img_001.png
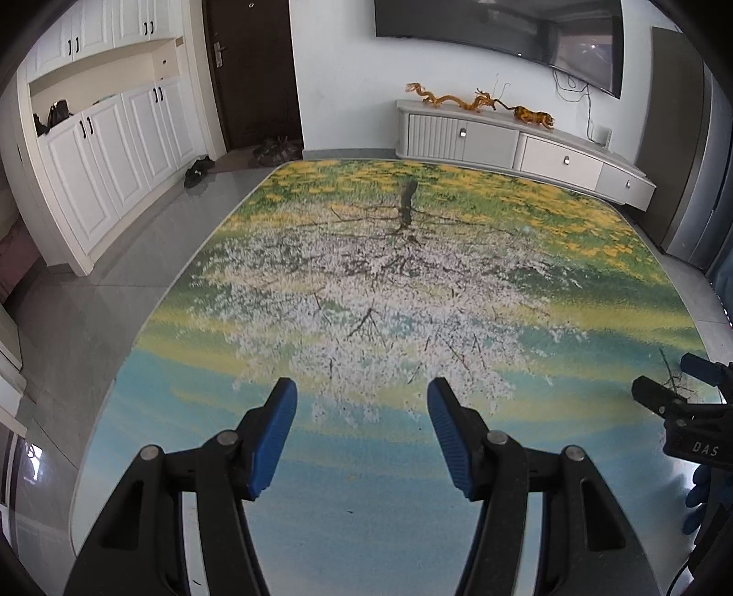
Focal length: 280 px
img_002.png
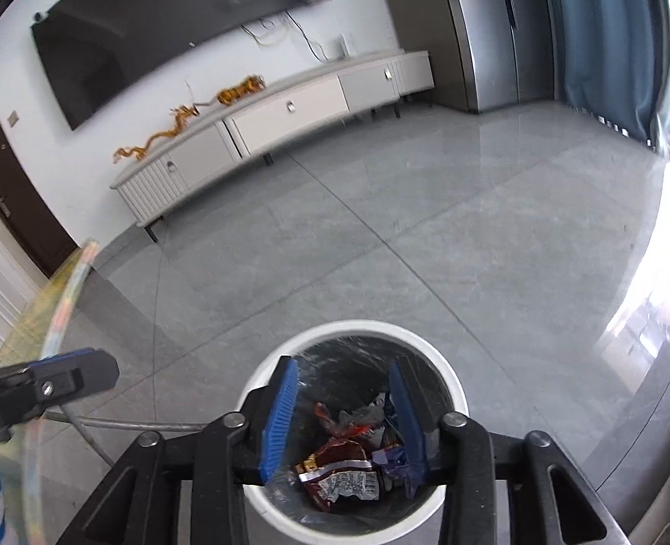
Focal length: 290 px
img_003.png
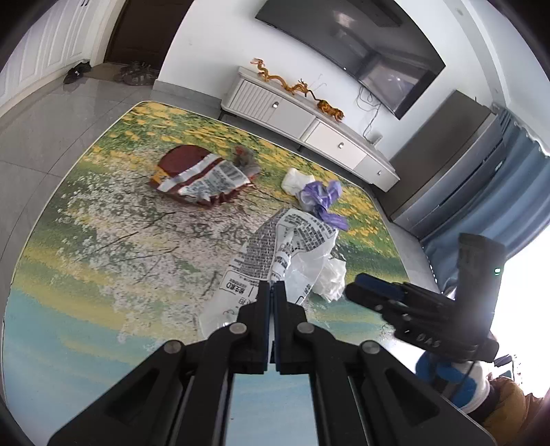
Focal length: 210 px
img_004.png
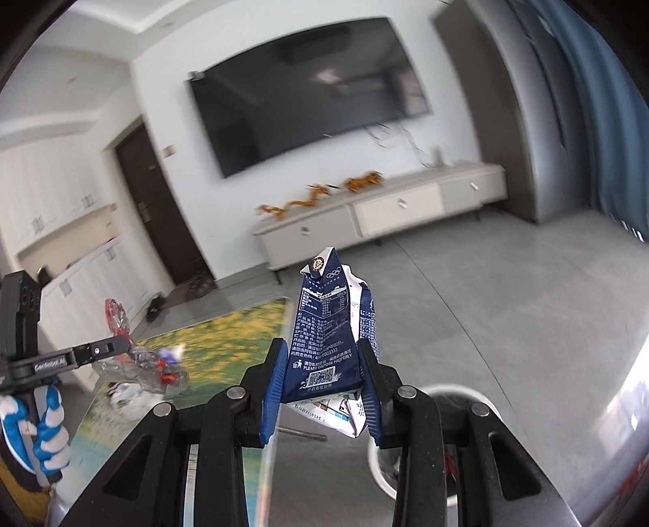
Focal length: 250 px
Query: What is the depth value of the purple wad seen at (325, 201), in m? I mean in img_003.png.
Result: 0.303 m, roughly.
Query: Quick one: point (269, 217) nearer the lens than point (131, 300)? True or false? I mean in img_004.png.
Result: True.
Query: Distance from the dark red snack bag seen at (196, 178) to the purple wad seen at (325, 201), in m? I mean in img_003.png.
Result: 0.184 m
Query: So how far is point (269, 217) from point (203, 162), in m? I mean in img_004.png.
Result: Somewhere around 0.673 m.
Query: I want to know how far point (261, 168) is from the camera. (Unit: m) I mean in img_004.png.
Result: 1.575 m.
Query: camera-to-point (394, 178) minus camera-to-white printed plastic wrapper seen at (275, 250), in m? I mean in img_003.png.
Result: Point (394, 178) sits 1.745 m further back.
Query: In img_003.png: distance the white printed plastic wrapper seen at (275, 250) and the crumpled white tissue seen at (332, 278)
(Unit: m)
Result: 0.113 m
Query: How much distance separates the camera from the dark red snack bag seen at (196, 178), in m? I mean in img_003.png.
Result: Around 0.216 m.
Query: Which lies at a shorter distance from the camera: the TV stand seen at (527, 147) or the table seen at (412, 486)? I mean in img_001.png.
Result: It looks like the table is nearer.
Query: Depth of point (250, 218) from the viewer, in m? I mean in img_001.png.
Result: The camera is 0.285 m from point (250, 218).
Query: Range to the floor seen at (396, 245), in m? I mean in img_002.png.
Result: It's 0.797 m away.
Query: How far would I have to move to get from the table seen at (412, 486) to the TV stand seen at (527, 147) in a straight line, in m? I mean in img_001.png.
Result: They're about 1.591 m apart.
